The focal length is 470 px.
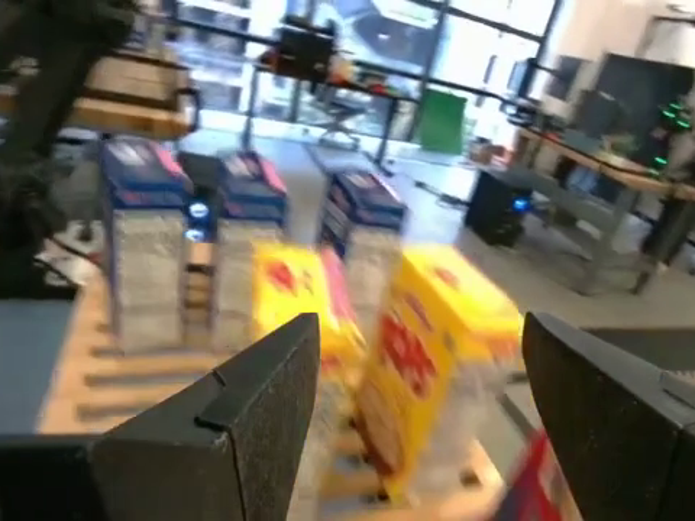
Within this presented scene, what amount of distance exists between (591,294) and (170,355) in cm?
336.5

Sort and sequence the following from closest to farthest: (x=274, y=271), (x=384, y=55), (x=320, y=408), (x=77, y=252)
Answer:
(x=320, y=408), (x=274, y=271), (x=77, y=252), (x=384, y=55)

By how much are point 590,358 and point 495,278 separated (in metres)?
3.122

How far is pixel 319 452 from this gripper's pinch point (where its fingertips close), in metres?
0.124

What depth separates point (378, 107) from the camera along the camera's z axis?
183.00 inches

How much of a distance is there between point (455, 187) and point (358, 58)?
150.7 cm

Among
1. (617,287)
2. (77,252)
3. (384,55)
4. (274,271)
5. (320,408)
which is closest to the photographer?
(320,408)

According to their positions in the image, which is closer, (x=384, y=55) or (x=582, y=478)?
(x=582, y=478)

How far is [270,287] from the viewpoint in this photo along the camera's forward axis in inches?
7.86

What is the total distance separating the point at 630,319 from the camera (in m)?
2.928

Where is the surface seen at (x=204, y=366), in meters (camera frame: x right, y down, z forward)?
(-0.095, 0.072, 0.329)

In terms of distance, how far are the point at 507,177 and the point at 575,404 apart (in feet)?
12.221

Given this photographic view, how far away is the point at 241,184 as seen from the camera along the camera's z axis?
0.296 m

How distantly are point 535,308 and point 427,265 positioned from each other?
2787 millimetres

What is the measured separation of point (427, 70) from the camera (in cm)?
450.0

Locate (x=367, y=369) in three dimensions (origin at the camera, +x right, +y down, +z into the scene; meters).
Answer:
(0.013, 0.067, 0.290)

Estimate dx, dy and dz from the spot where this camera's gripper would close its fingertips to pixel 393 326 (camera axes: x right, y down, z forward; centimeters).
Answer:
(0.6, 1.9, 15.8)

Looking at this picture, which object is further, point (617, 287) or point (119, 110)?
point (617, 287)

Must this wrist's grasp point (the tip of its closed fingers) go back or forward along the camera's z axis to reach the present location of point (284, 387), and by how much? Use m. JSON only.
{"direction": "back", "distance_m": 0.026}

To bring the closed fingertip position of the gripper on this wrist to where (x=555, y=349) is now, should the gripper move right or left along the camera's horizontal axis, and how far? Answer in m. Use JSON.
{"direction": "right", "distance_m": 0.019}

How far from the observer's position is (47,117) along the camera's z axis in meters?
0.592

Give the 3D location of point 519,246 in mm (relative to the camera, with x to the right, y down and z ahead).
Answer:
(1368, -110, 3659)

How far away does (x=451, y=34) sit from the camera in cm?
436.7

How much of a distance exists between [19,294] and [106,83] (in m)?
1.405

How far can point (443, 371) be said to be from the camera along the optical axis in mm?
225

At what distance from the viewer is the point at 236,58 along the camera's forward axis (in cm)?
393.3
